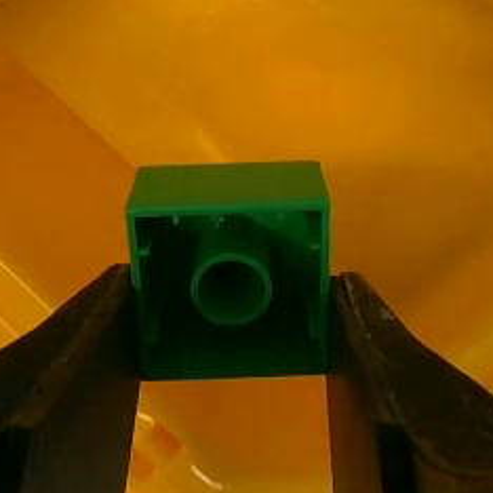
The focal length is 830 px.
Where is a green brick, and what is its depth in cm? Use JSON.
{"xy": [230, 241], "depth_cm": 13.2}
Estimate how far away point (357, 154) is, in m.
0.22
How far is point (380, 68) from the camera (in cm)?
21.3
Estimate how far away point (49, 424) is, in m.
0.08
